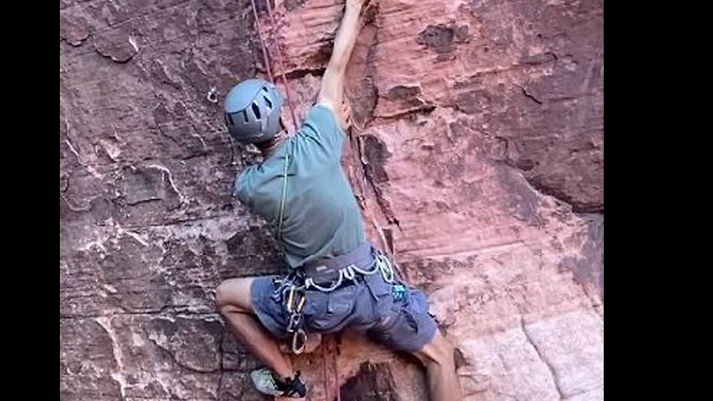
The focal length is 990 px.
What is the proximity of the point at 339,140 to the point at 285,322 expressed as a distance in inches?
27.0

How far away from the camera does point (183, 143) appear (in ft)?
13.1

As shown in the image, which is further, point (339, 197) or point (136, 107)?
point (136, 107)

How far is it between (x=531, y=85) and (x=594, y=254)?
0.67 m

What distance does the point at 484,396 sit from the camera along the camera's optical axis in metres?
3.70

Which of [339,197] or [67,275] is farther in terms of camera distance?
[67,275]

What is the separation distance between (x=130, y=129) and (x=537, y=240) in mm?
1706

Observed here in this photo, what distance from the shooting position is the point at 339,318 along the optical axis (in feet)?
11.5

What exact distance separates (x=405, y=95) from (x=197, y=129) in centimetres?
85

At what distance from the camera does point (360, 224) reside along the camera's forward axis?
354cm

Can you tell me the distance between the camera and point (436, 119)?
12.3 ft

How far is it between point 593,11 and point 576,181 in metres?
0.62

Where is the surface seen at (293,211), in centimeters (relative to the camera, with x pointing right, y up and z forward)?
(-22, -4, 340)

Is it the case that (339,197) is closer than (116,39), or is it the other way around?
(339,197)

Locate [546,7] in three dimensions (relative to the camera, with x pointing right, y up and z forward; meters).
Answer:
(0.69, 0.71, 3.65)

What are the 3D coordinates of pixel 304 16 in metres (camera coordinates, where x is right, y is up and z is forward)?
(-0.20, 0.71, 3.83)

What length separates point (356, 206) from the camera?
11.6 feet

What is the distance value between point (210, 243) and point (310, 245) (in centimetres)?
65

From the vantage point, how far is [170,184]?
4.02 meters

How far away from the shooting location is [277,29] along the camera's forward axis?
3855 mm

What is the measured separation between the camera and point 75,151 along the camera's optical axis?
4153mm
